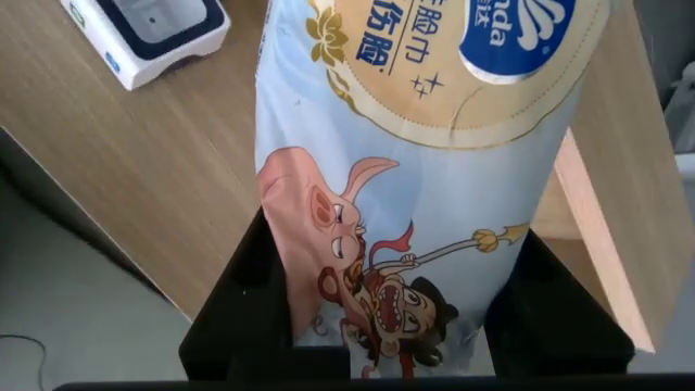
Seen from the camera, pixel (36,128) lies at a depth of 0.315 m.
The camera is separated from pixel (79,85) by 0.332 m.
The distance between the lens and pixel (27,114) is 0.312 m.
